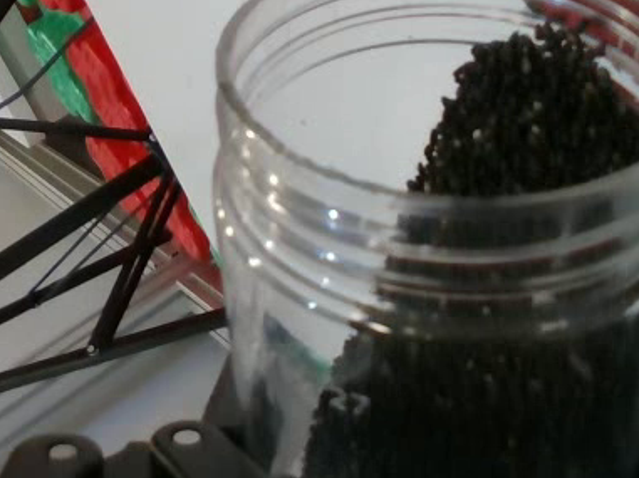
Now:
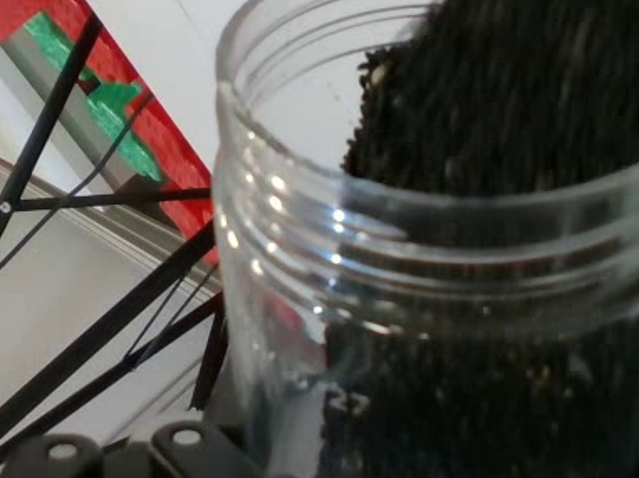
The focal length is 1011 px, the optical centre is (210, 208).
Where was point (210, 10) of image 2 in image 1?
out of view
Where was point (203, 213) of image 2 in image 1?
[127, 157]
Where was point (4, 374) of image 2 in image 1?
out of view
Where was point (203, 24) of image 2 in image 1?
out of view
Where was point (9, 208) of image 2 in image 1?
out of view
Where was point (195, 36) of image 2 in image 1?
out of view
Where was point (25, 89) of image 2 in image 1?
out of view
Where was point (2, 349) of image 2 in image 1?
out of view
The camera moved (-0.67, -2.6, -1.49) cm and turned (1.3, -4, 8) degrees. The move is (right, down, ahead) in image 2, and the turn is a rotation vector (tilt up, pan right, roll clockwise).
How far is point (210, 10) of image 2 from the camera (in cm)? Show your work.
Match in image 1: out of view, so can't triangulate
Estimated depth: about 52.7 cm
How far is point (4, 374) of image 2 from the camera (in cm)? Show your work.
Match in image 1: out of view, so can't triangulate
Estimated depth: about 168.5 cm
